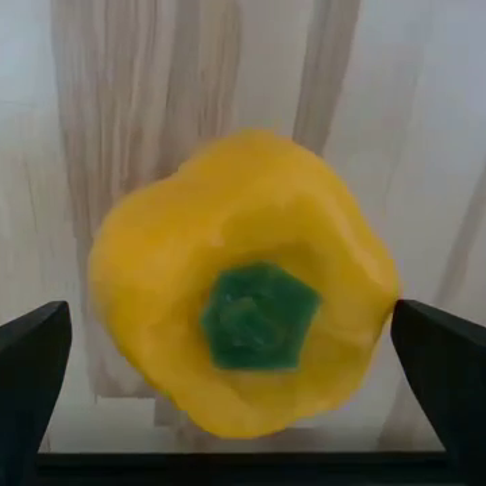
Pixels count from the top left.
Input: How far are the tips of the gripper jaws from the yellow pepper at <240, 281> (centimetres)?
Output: 1.1
